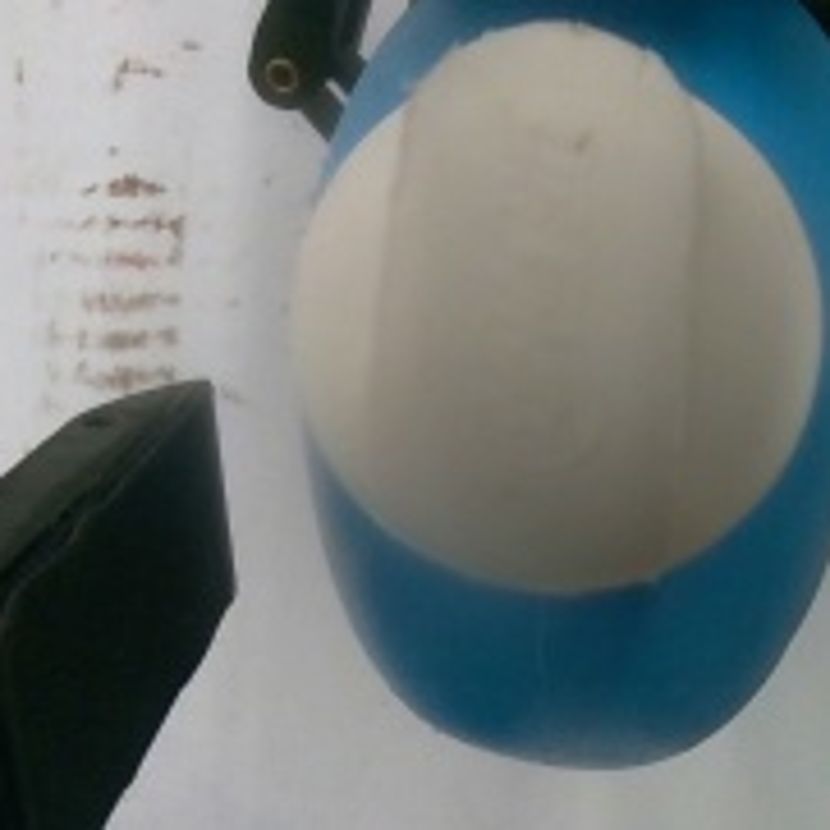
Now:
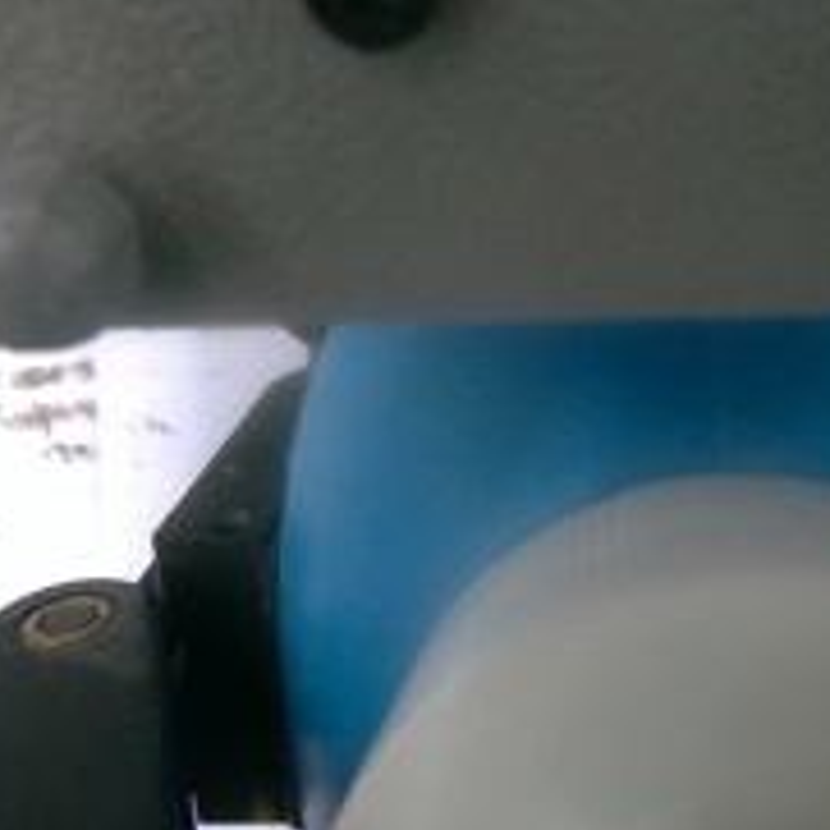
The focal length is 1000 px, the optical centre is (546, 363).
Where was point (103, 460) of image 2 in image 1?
hidden
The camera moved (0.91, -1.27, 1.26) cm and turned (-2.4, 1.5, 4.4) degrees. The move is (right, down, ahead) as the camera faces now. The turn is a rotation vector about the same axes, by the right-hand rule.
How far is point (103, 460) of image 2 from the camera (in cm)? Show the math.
In image 1: hidden, so can't triangulate
Estimated depth ≈ 27.8 cm
